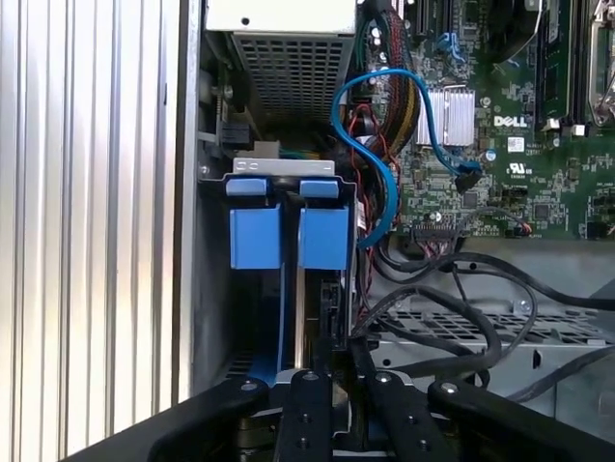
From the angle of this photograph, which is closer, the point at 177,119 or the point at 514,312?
the point at 177,119

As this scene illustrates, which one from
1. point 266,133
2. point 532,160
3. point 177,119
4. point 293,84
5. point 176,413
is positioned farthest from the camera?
point 532,160

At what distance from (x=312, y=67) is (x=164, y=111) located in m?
0.182

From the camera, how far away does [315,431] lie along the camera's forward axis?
81 millimetres

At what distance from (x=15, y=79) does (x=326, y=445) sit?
0.386 m

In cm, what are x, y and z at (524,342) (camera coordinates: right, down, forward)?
(13.2, 6.8, 22.9)

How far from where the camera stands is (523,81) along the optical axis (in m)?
0.304

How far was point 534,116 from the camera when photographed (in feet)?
1.003

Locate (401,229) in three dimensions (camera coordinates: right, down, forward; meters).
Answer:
(0.074, -0.001, 0.304)

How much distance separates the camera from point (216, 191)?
171mm

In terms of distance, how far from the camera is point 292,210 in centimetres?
17.7

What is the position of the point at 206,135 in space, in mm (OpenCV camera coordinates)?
(-45, -43, 172)

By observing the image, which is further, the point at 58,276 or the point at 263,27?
the point at 58,276

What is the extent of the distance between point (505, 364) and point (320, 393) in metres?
0.175

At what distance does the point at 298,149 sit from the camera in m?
0.295

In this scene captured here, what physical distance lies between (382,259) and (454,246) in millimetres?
56

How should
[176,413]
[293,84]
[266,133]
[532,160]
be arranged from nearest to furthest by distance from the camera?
[176,413] < [293,84] < [266,133] < [532,160]

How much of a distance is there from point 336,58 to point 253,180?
0.072m

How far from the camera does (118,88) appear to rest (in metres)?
0.320

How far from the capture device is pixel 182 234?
6.13 inches

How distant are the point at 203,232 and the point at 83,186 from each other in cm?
20.8

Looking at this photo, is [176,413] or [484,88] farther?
[484,88]

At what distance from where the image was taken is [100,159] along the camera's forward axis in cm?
31.9
